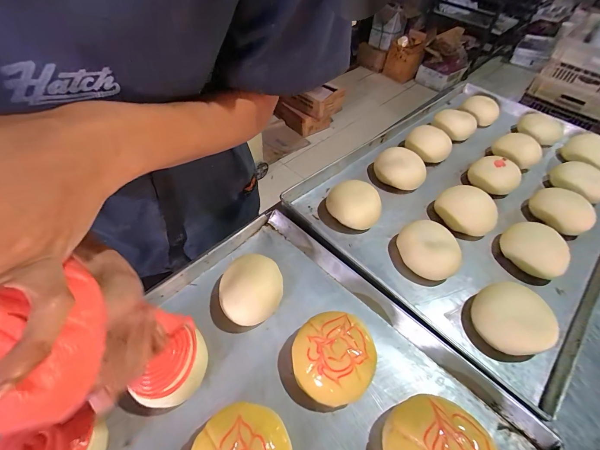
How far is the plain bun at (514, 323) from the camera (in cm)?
38.1
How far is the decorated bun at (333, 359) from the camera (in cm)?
33.1
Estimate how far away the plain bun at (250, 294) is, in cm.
37.9
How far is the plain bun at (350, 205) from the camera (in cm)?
49.5
